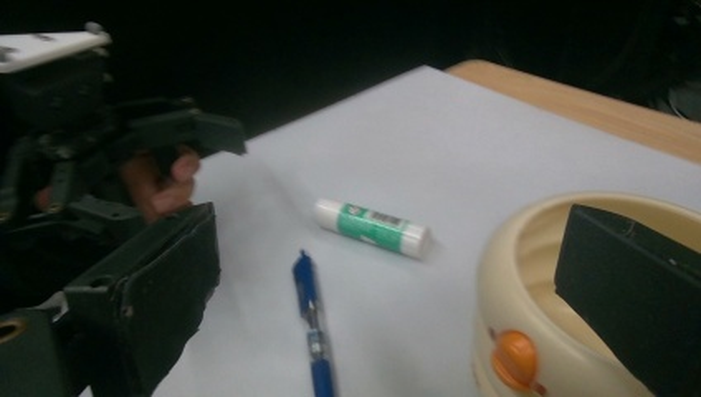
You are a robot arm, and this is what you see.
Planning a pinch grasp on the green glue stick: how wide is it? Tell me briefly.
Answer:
Just about 2.4cm.
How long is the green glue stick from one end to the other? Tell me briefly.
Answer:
Roughly 9.8cm at its longest.
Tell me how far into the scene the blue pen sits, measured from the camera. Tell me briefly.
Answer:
27.1cm from the camera.
